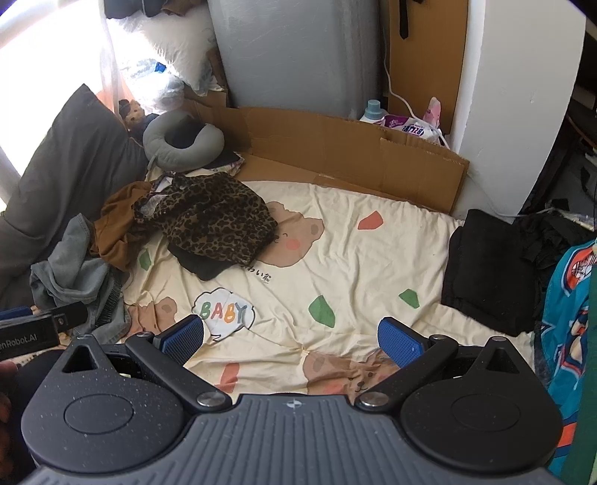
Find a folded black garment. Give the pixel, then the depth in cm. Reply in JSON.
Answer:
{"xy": [489, 272], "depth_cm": 57.7}

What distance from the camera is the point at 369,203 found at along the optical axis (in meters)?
0.792

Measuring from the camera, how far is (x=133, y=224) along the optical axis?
728 mm

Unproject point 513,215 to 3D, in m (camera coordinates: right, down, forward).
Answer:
(0.621, -0.115, 0.621)

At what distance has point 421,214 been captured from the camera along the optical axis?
0.732 meters

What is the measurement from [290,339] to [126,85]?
3.552ft

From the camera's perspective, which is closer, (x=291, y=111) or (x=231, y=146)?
(x=291, y=111)

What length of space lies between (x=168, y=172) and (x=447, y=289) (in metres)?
0.873

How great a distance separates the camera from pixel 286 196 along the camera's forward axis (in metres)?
0.850

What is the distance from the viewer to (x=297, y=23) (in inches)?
22.43

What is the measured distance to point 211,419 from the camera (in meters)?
0.049

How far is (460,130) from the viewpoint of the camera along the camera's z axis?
594 millimetres

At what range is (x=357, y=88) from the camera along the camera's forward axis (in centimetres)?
72.1

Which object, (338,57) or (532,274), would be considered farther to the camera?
(338,57)

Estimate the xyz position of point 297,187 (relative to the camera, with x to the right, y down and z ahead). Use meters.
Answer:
(-0.004, -0.217, 0.875)

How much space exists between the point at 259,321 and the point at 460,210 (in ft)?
2.107

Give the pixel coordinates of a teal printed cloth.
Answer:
(567, 336)

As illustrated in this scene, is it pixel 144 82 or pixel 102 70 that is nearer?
pixel 102 70
